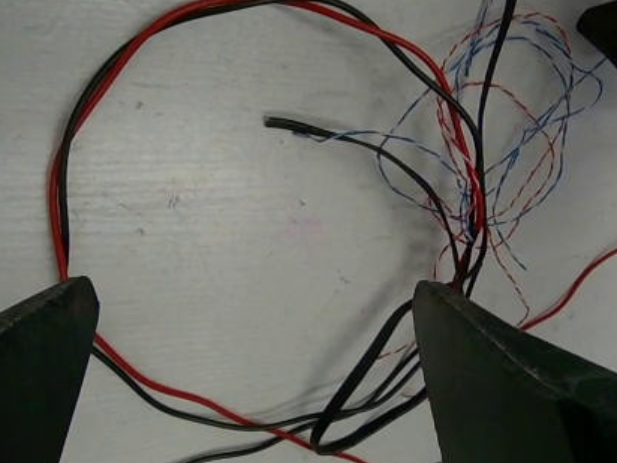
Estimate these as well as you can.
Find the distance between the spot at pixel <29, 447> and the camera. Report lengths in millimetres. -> Estimated at 111 millimetres.
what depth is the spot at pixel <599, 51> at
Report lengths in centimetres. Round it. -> 33 centimetres from the camera.
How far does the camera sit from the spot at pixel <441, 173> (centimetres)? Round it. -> I'd estimate 33 centimetres.
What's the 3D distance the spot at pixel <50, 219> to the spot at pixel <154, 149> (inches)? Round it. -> That's roughly 2 inches.
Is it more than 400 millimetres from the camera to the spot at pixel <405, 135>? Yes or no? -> No
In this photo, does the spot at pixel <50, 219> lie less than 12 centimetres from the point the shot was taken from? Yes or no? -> No
